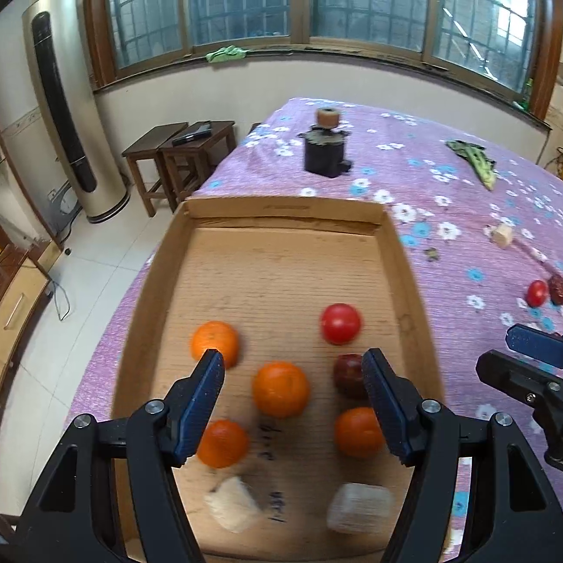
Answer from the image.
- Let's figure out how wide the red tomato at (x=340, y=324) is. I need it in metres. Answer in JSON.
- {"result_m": 0.030}
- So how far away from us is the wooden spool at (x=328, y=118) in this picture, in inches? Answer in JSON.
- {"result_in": 11.6}
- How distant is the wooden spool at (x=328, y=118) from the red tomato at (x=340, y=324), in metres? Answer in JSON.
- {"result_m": 0.264}
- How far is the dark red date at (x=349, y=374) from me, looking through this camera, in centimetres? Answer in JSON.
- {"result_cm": 15.8}
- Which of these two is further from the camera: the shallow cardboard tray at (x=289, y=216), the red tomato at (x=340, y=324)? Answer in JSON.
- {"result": "shallow cardboard tray"}
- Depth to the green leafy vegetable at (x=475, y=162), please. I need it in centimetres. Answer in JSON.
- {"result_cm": 38.6}
